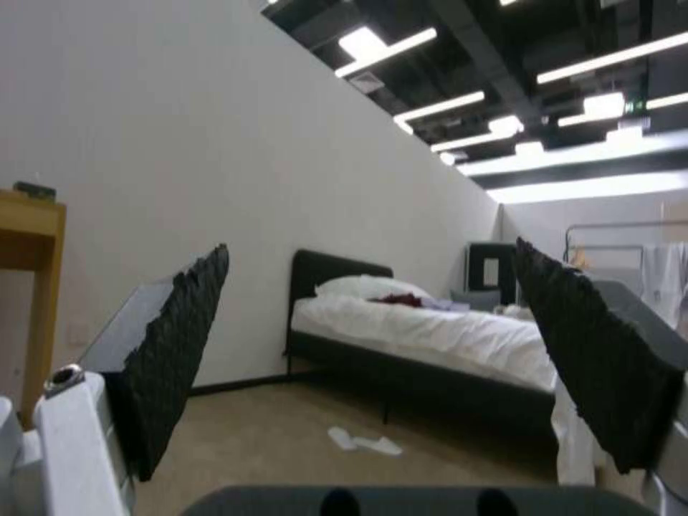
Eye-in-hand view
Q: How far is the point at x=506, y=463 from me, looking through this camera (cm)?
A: 164.9 cm
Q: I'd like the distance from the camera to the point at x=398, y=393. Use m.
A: 1.960 m
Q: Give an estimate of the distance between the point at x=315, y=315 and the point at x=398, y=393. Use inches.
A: 28.3 in
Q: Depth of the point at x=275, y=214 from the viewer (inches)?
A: 97.2 in
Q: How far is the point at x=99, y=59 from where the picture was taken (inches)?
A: 66.0 in
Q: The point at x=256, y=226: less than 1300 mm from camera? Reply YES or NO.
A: NO
